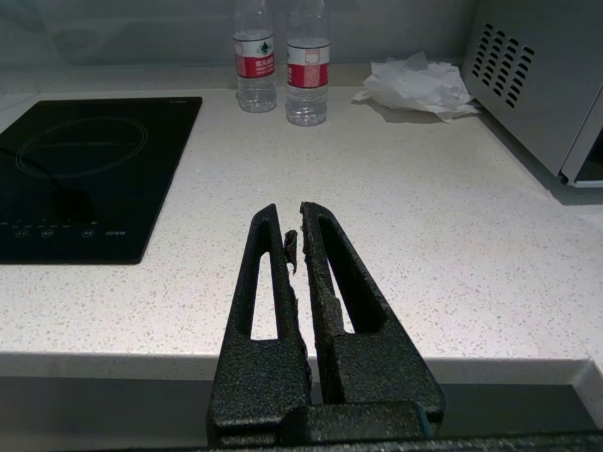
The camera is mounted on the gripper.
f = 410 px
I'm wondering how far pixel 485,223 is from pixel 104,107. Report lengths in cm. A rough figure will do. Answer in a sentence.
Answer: The real-world distance between pixel 104,107 and pixel 485,223 is approximately 60 cm.
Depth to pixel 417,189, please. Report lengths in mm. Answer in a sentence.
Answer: From the lens, pixel 417,189 is about 485 mm away.
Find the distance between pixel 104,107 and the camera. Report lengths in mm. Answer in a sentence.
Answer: Pixel 104,107 sits 650 mm from the camera.
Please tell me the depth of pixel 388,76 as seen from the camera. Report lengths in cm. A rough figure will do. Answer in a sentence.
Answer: Pixel 388,76 has a depth from the camera of 68 cm.
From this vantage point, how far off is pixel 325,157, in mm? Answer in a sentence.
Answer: The camera sees pixel 325,157 at a depth of 540 mm.
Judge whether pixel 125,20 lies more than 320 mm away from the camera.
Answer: yes
